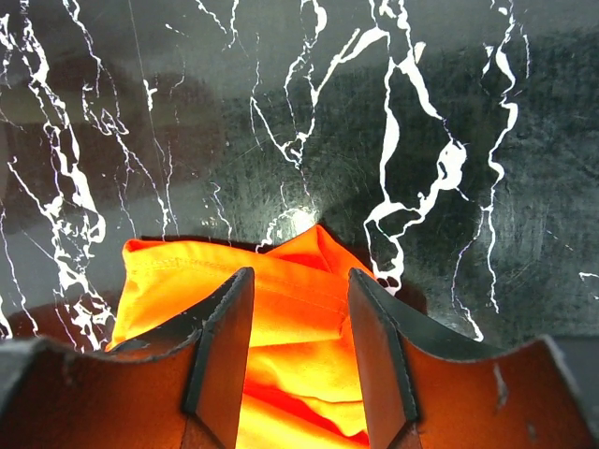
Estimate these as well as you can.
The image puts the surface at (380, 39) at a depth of 154 millimetres.
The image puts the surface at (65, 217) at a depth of 246 millimetres.
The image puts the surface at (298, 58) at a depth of 167 millimetres.
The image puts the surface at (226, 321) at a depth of 97 millimetres.
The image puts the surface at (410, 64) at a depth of 152 millimetres.
